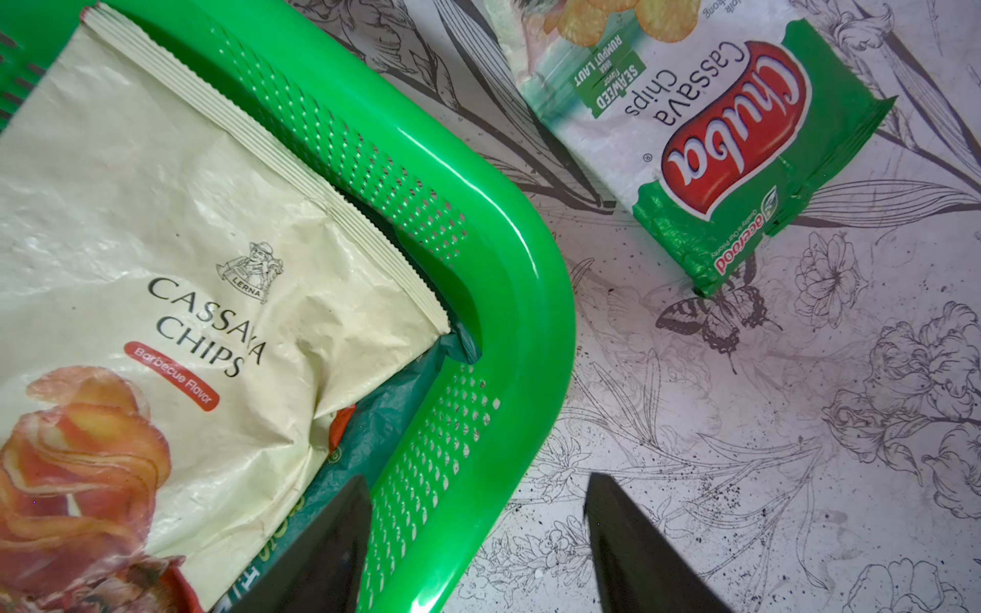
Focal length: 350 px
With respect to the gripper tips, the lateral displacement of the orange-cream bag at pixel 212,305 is 138 millimetres to the left.
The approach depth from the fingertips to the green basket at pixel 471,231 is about 80 millimetres.
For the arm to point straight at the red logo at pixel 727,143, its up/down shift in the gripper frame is 73 millimetres up.
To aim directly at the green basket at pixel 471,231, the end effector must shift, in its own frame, up.
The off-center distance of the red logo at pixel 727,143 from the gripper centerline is 154 millimetres to the right.
